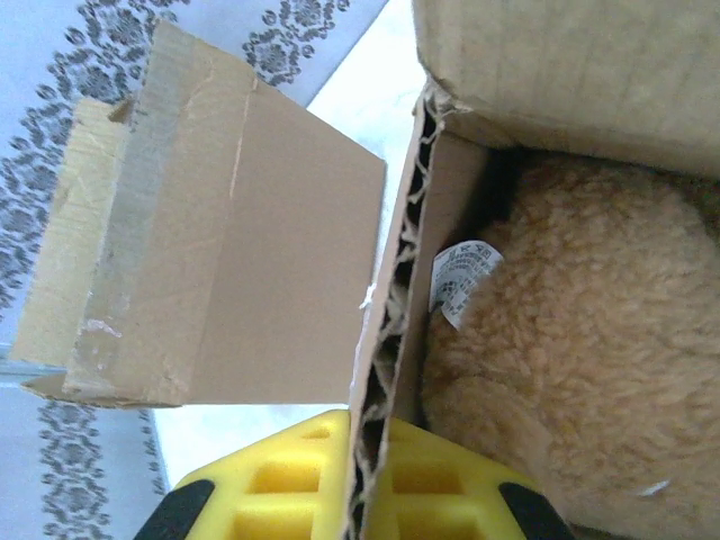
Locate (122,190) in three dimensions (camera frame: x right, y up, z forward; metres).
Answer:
(-0.131, 0.047, 0.250)

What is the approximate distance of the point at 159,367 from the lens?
0.859ft

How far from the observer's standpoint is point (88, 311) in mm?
240

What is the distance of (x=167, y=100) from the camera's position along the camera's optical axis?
26.6 cm

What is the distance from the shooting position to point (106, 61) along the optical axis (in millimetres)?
412

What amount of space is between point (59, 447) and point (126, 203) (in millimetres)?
482

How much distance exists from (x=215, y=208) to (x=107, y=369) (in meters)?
0.114

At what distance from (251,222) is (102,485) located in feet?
1.582

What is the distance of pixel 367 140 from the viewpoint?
46.0cm

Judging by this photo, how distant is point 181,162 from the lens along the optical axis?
0.271m

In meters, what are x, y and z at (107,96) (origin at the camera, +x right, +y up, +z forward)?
(-0.242, 0.176, 0.433)

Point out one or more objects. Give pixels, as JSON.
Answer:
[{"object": "tan plush toy", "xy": [585, 360]}]

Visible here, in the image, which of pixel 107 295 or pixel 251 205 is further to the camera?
pixel 251 205

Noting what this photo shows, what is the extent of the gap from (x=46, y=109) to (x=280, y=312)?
316 millimetres

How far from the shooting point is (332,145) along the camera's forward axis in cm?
37.1

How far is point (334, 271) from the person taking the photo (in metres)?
0.372

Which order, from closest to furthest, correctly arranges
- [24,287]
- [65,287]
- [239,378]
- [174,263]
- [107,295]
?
[107,295] → [174,263] → [239,378] → [65,287] → [24,287]

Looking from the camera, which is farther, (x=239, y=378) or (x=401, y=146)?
(x=401, y=146)
